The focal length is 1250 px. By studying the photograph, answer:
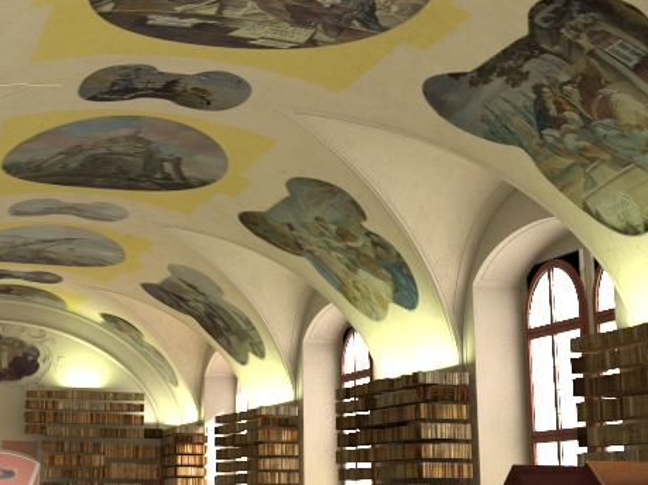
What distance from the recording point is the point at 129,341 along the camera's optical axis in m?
36.5

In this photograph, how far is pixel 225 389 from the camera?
35241mm

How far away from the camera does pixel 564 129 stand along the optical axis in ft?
51.0

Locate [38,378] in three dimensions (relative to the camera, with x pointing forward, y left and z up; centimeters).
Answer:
(3542, 819, -393)

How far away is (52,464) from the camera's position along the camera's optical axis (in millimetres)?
34268

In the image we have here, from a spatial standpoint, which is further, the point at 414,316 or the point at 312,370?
the point at 312,370

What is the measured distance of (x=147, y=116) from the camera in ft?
61.8

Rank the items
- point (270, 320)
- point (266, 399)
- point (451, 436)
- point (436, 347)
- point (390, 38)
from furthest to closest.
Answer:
point (266, 399), point (270, 320), point (436, 347), point (451, 436), point (390, 38)

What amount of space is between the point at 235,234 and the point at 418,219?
528 cm

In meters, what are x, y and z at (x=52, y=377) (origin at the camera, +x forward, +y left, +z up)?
(35.57, 7.81, -3.90)

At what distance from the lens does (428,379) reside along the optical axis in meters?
20.2

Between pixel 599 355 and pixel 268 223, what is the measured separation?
866cm

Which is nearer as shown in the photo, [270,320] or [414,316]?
[414,316]

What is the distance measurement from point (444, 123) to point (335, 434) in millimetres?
12454

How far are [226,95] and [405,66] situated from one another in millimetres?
3104

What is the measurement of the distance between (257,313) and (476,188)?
8974mm

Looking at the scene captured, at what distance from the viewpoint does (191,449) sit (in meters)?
34.4

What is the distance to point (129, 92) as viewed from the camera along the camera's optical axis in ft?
58.0

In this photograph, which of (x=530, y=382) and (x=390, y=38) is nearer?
(x=390, y=38)

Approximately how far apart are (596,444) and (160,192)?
10.3m

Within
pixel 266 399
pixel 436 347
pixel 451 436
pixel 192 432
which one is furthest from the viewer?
pixel 192 432

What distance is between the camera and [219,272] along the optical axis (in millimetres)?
26867

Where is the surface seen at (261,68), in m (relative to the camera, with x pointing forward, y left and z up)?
(16.69, 0.83, 2.33)
